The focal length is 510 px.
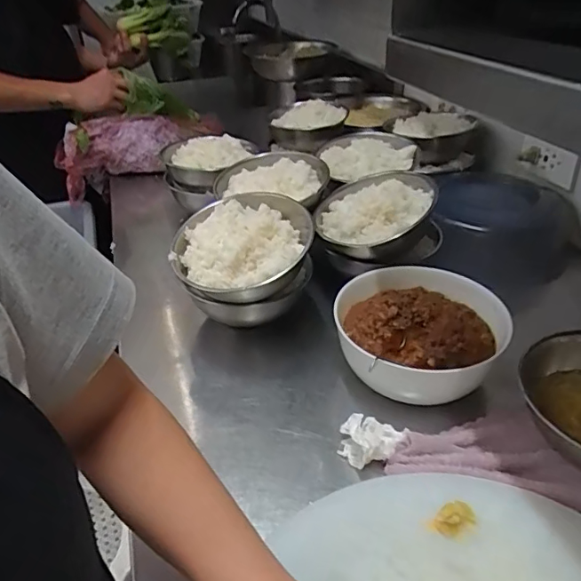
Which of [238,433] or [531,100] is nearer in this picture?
[531,100]

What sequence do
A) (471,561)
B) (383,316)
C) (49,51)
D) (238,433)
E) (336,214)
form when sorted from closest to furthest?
(471,561)
(238,433)
(383,316)
(336,214)
(49,51)

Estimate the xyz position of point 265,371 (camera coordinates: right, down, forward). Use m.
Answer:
(-0.030, 0.097, 0.609)

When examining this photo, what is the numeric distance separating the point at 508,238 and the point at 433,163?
0.260 m

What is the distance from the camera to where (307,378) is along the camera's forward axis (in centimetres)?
59.6

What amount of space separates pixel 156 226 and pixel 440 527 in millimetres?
983

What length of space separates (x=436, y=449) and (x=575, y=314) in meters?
0.410

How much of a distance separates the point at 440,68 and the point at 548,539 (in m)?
0.378

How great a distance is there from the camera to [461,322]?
58.0 centimetres

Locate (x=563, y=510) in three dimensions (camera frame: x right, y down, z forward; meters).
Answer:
(0.227, 0.183, 0.425)

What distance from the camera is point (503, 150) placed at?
2.830 ft

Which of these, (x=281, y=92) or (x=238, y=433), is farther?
(x=281, y=92)

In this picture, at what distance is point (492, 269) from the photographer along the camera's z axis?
2.511 feet

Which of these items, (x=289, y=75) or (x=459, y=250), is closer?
(x=459, y=250)

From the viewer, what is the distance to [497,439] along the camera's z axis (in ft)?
1.601

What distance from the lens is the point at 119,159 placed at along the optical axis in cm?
111.9

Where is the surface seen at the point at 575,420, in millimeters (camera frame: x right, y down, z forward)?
(275, 126, 493)

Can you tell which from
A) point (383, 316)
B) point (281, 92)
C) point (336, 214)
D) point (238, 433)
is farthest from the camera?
point (281, 92)

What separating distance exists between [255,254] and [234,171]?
0.262 meters

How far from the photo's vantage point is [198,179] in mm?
853

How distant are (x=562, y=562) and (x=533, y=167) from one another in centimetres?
64.7

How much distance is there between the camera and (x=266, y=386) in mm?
585

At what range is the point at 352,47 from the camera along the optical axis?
5.284 feet
